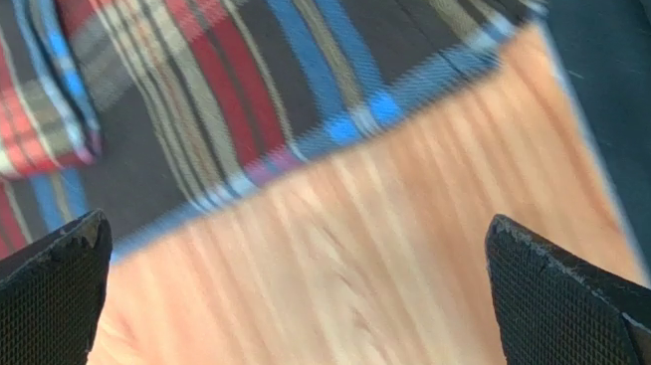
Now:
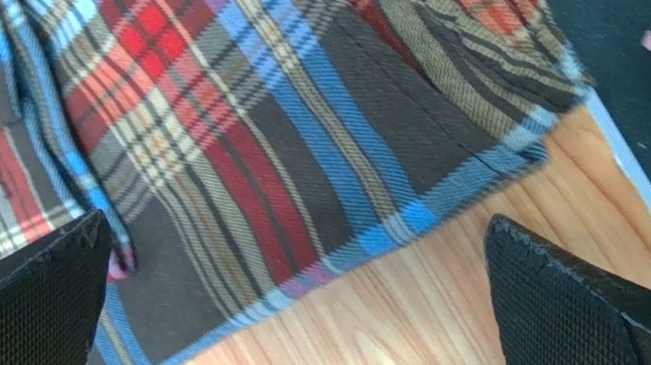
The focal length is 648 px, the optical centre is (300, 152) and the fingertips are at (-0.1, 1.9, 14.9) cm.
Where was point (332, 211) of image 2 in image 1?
[305, 103]
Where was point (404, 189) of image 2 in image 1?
[375, 84]
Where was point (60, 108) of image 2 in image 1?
out of view
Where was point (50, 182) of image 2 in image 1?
[30, 59]
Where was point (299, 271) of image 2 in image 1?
[267, 157]
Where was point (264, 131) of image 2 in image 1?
[250, 26]
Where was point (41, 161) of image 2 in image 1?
[23, 37]
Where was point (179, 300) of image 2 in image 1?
[142, 184]
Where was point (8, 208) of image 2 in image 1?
out of view
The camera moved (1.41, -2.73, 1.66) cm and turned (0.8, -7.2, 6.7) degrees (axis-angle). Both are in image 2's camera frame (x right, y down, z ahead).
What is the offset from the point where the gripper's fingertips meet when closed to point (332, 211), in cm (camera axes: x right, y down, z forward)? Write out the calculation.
In image 1: (305, 103)
Lens distortion: small
With the camera's turn undone = (305, 103) rotated by (-0.8, 7.2, -6.7) degrees = (381, 107)
Shift in y = 107 − 211 = -104 px
Pixels from centre = 107 − 152 = -45 px
Depth = (focal length × move down − pixels from centre × move ahead) / shift = (648 × (-2.73) − (-45) × 1.66) / (-104) = (-1769.04 − (-74.7)) / (-104) = -1694.34 / (-104) = 16.3 cm
Right of the camera = (x − centre x) × depth / focal length = (332 − 300) × 16.3 / 648 = 0.8 cm
Down from the camera = (y − centre y) × depth / focal length = (211 − 152) × 16.3 / 648 = 1.5 cm
Offset = (right, down, depth) − fingertips = (0.8, 1.5, 16.3) − (-0.1, 1.9, 14.9) = (0.9, -0.4, 1.4) cm
Is that point where the fingertips would close? maybe
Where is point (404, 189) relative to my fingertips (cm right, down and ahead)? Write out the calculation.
In image 1: (375, 84)
Lens distortion: small
With the camera's turn undone = (375, 84) rotated by (-0.8, 7.2, -6.7) degrees = (451, 78)
Shift in y = 78 − 189 = -111 px
Pixels from centre = 78 − 152 = -74 px
Depth = (focal length × move down − pixels from centre × move ahead) / shift = (648 × (-2.73) − (-74) × 1.66) / (-111) = (-1769.04 − (-122.84)) / (-111) = -1646.2 / (-111) = 14.8 cm
Right of the camera = (x − centre x) × depth / focal length = (404 − 300) × 14.8 / 648 = 2.4 cm
Down from the camera = (y − centre y) × depth / focal length = (189 − 152) × 14.8 / 648 = 0.8 cm
Offset = (right, down, depth) − fingertips = (2.4, 0.8, 14.8) − (-0.1, 1.9, 14.9) = (2.5, -1.1, -0.1) cm
Is that point where the fingertips would close? maybe
